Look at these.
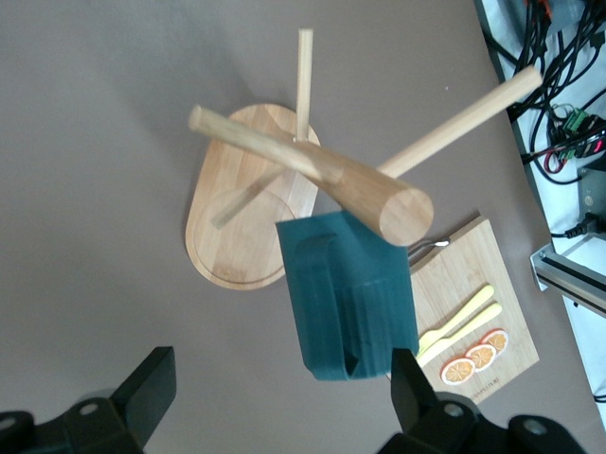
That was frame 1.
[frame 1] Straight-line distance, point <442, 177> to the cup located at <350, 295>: 350 millimetres.
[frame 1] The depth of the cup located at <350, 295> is 189 millimetres.
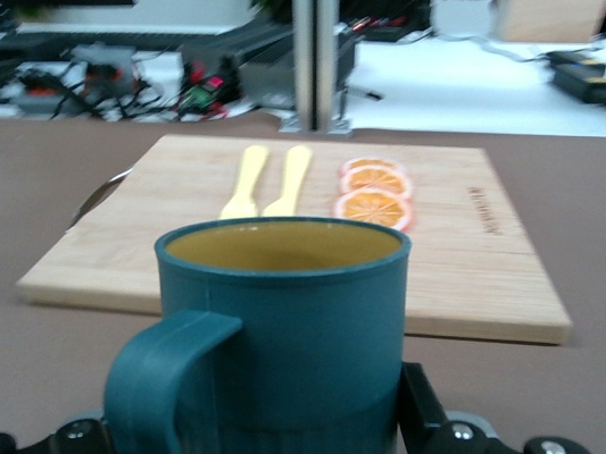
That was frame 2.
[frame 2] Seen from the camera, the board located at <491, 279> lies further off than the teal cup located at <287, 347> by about 165 millimetres.
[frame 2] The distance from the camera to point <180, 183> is 377 millimetres.
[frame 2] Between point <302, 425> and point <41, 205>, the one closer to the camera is point <302, 425>.
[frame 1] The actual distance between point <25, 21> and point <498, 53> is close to 498 millimetres.
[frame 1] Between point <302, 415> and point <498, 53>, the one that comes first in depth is point <498, 53>.
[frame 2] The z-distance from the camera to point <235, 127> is 523 millimetres.
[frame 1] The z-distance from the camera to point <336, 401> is 568 millimetres.
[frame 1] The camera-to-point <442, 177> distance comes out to 484 millimetres.
